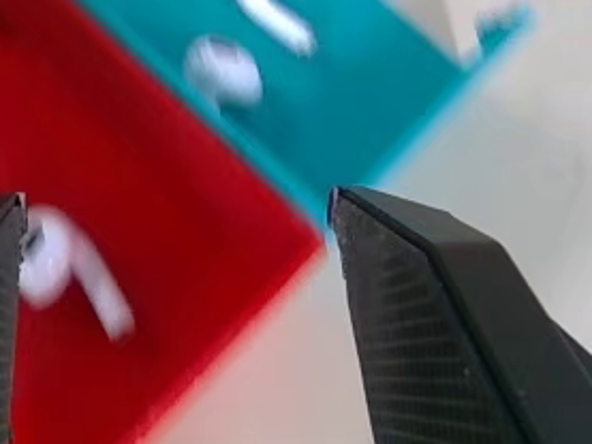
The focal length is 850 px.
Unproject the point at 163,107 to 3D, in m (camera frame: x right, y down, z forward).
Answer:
(-0.029, -0.025, 0.185)

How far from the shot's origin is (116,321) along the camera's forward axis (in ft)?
0.611

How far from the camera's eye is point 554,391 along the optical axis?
68 mm

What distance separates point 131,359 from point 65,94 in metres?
0.072

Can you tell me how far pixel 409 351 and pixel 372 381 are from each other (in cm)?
1.4

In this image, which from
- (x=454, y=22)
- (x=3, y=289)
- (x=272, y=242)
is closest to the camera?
(x=3, y=289)

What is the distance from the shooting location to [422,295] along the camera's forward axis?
79 millimetres

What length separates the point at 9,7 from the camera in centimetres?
20.4

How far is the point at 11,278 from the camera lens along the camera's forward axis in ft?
0.285

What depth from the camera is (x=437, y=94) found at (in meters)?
0.234

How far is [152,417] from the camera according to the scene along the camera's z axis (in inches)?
6.38

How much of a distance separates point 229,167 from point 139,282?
3.7 centimetres

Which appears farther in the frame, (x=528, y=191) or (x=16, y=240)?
(x=528, y=191)

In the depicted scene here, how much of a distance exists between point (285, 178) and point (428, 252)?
0.329 ft

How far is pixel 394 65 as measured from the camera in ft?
0.782

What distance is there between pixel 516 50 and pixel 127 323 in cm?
14.3

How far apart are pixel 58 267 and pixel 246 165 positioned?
0.049m

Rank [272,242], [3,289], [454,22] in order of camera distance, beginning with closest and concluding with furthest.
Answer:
[3,289]
[272,242]
[454,22]

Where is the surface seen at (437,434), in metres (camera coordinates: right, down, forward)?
(0.012, 0.018, 0.077)

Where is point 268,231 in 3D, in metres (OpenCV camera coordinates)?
(-0.007, 0.002, 0.189)

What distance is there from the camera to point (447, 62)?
0.241m
